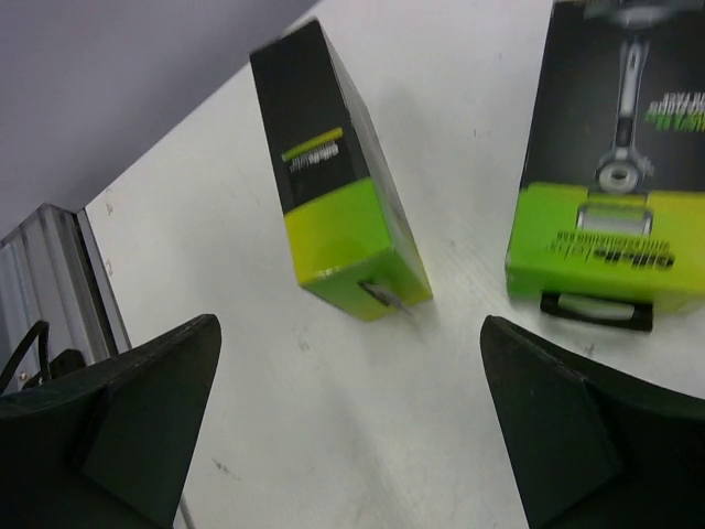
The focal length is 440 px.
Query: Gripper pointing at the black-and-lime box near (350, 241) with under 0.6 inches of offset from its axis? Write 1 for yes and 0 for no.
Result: 0
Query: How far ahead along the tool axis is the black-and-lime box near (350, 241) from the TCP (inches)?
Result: 2.7 inches
